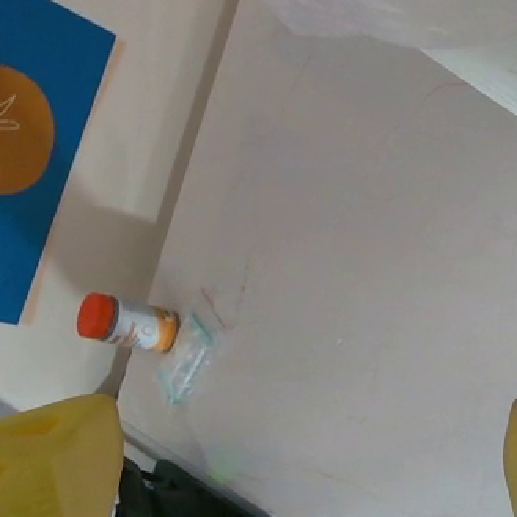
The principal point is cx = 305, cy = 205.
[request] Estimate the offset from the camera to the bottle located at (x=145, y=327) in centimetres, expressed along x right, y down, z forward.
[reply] [-18.4, 14.1, 71.3]
